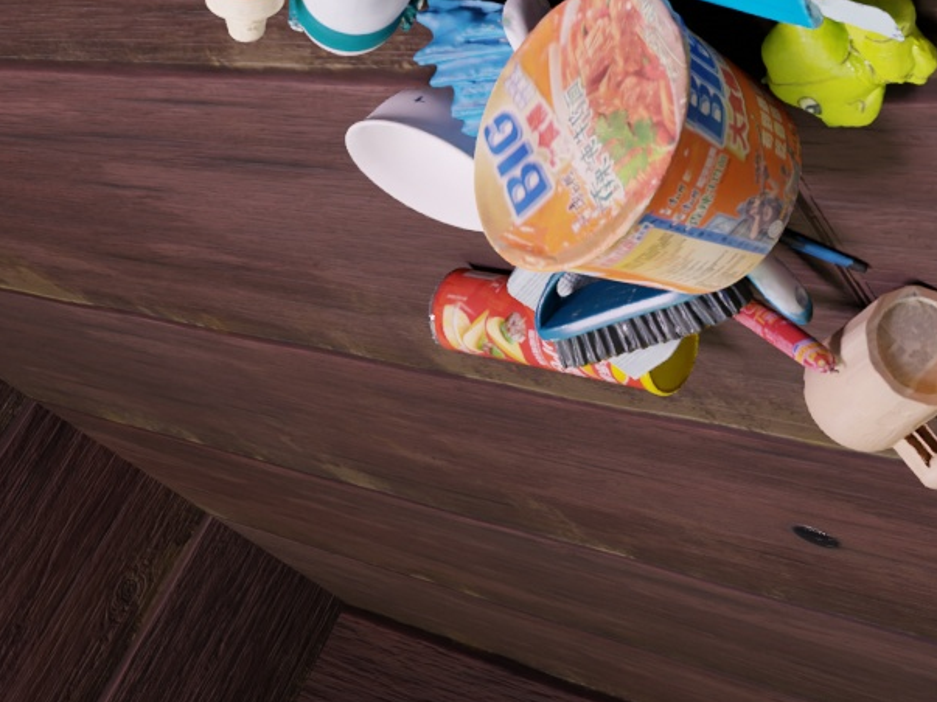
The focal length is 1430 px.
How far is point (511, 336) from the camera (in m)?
1.074
